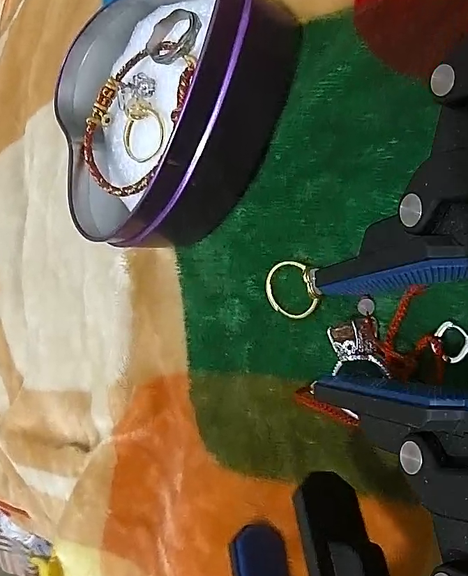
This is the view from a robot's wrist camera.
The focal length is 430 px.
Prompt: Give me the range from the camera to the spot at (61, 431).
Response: I'd estimate 23.4 cm.

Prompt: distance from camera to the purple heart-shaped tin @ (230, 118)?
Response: That's 11.9 cm.

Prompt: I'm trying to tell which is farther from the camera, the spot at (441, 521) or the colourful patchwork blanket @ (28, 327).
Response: The colourful patchwork blanket @ (28, 327) is further.

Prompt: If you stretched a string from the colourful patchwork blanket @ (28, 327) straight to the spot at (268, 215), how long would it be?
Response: The distance is about 18.2 cm.

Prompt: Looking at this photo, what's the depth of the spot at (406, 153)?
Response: Looks like 10.8 cm.

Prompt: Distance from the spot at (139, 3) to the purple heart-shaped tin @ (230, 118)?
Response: Close to 6.8 cm.

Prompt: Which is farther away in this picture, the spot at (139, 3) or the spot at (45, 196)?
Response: The spot at (45, 196), by depth.

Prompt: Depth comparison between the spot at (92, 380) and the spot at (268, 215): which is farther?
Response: The spot at (92, 380) is the more distant one.

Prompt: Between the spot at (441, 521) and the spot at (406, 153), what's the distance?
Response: It comes to 9.1 cm.

